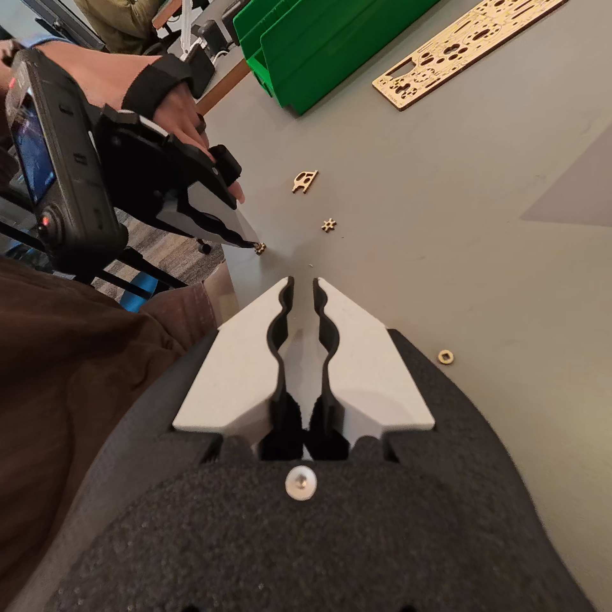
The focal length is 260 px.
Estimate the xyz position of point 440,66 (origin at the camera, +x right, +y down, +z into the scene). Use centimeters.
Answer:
(14.8, -26.4, 28.3)

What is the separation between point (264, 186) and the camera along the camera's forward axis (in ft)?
1.181

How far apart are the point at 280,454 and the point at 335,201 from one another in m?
0.246

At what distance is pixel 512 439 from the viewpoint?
136 millimetres

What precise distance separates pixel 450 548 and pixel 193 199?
9.80 inches

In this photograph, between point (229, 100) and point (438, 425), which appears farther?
point (229, 100)

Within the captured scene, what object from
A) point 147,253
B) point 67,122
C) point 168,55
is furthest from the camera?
point 147,253

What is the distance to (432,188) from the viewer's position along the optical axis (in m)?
0.227

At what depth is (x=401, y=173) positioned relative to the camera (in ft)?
0.823

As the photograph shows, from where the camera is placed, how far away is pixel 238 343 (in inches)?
3.51

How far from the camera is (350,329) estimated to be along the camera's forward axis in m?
0.095

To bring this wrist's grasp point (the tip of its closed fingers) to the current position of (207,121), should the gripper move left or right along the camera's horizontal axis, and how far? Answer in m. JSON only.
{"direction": "left", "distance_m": 0.227}

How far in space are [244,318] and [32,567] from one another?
10.16 inches

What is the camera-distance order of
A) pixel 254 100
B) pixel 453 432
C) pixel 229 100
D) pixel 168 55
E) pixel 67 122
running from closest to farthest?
pixel 453 432 < pixel 67 122 < pixel 168 55 < pixel 254 100 < pixel 229 100

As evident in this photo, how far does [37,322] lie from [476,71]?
0.484 meters

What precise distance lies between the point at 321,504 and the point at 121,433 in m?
0.050

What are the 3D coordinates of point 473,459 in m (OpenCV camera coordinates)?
(0.037, 0.034, 0.057)

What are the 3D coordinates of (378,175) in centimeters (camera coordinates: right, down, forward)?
(7.4, -13.5, 26.4)

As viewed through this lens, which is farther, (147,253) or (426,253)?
(147,253)

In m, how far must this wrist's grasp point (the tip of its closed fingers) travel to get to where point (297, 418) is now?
0.110

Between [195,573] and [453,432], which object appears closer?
[195,573]

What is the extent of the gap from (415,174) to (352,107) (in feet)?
0.569

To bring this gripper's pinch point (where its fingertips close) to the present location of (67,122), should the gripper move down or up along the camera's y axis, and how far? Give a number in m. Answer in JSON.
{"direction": "up", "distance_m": 0.086}

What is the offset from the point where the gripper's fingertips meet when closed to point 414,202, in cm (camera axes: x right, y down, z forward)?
(9.7, -7.8, 7.7)

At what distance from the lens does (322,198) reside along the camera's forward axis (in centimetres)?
29.2

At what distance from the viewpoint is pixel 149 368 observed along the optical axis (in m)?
0.307

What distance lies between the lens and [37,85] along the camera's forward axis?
0.449ft
